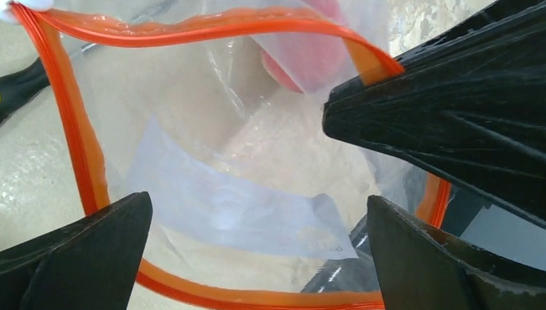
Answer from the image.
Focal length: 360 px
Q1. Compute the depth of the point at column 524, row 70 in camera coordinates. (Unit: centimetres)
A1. 8.1 centimeters

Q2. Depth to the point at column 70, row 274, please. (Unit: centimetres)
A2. 9.0 centimeters

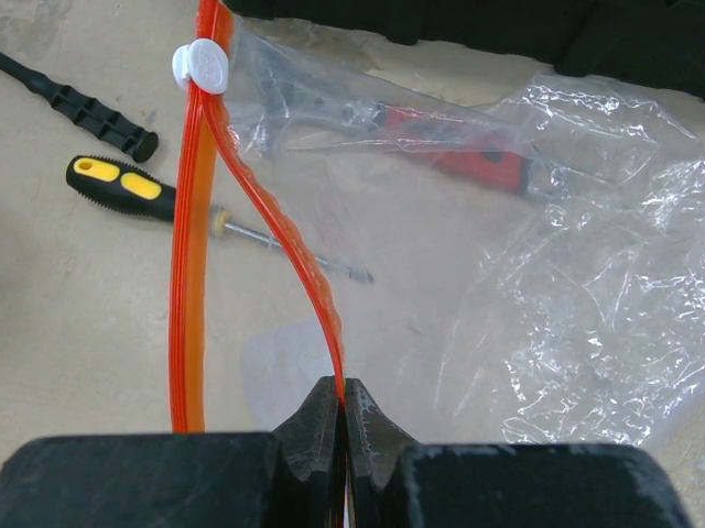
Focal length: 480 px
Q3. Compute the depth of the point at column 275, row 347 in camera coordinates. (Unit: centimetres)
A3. 29.4 centimeters

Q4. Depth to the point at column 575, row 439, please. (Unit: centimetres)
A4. 28.3 centimeters

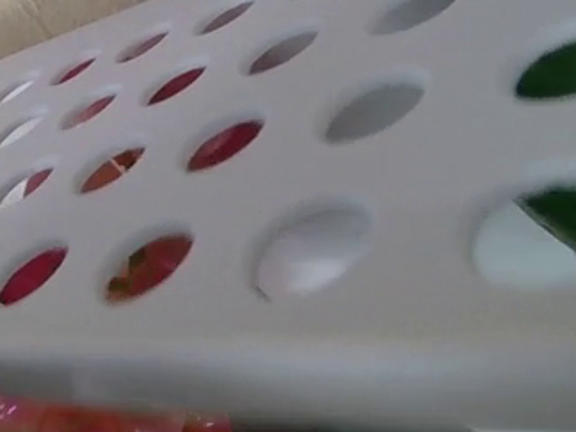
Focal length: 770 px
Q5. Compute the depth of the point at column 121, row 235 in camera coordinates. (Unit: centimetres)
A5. 7.4 centimeters

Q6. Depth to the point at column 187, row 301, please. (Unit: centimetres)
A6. 6.3 centimeters

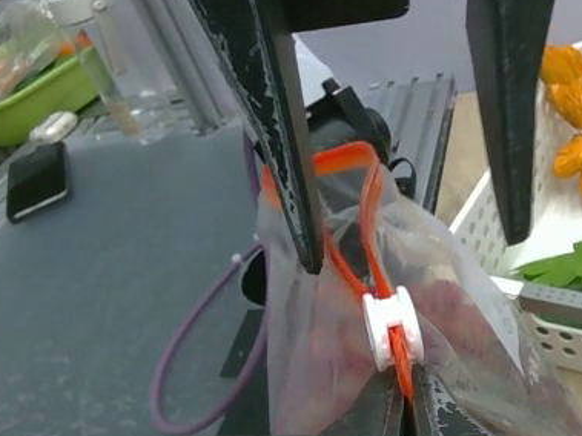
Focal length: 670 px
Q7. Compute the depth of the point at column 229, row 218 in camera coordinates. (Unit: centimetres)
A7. 67.5 centimeters

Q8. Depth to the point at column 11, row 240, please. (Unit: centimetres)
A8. 80.1 centimeters

